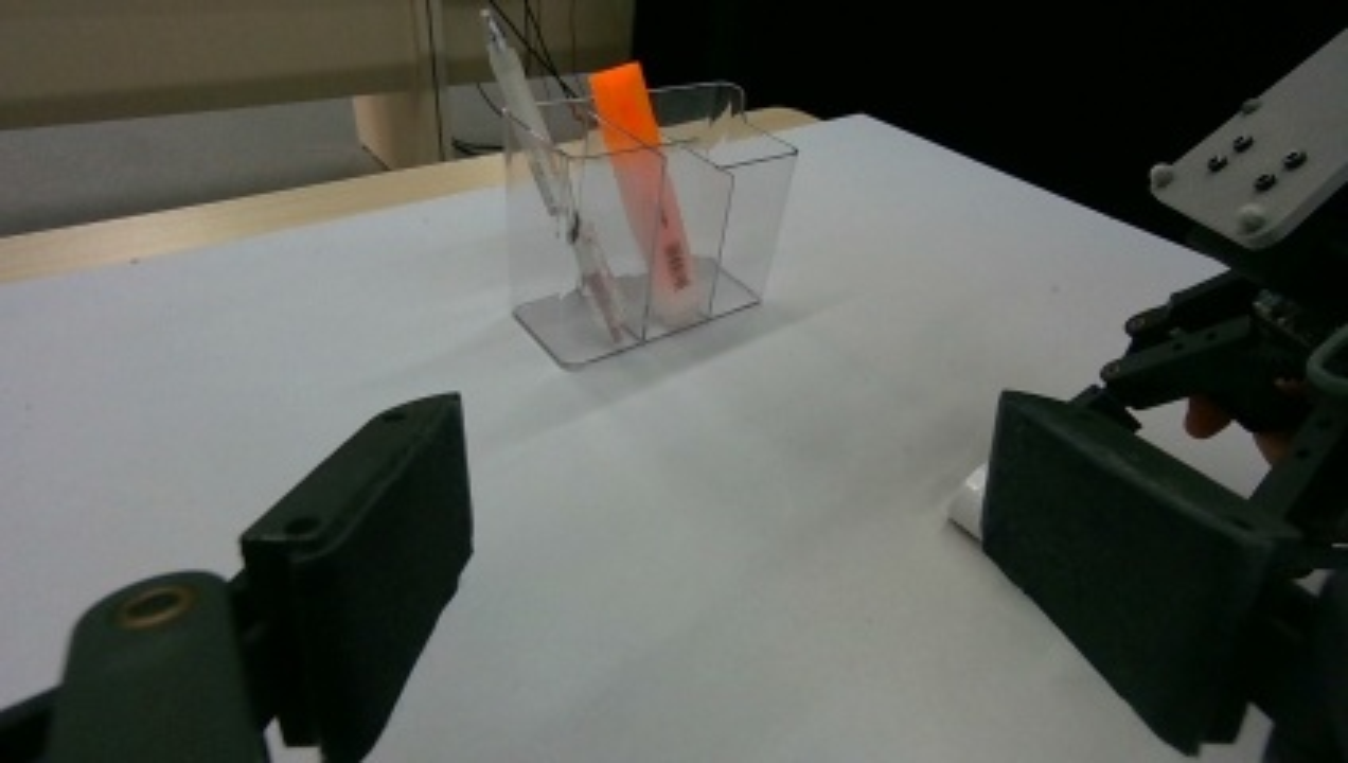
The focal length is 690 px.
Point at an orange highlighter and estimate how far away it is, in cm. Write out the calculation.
Position in the image: (631, 128)
Edges: (612, 67), (684, 321)
Size in pixels = √((684 - 612)² + (321 - 67)²) = 264 px
Actual size ≈ 12.0 cm
Depth = focal length · actual size / size in pixels = 690 · 12.0 / 264 = 31.4 cm
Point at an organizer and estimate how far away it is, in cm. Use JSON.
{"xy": [701, 185], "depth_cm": 29.7}
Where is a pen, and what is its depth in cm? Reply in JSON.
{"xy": [554, 185], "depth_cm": 27.7}
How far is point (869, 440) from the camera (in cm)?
30.7
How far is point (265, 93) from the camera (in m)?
1.46
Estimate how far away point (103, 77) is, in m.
1.28
